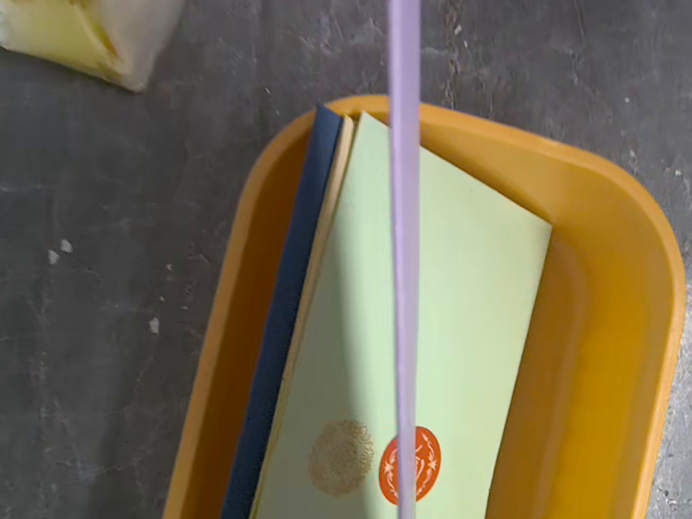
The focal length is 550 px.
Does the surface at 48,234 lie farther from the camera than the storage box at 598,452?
yes
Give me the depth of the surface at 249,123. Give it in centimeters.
26.7 cm
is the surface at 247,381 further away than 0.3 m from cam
no
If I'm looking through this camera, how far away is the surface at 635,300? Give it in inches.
7.4 in
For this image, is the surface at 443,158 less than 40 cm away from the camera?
yes
